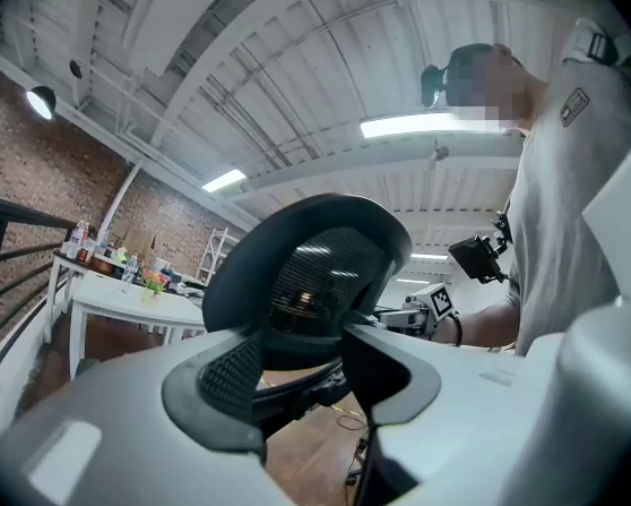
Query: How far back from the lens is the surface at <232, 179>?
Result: about 223.0 cm
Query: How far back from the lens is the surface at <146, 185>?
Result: about 224.2 cm
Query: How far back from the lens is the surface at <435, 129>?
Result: about 101.6 cm
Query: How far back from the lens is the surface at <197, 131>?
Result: about 200.5 cm
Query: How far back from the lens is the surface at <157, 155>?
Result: about 204.2 cm
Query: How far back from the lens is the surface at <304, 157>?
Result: about 240.1 cm
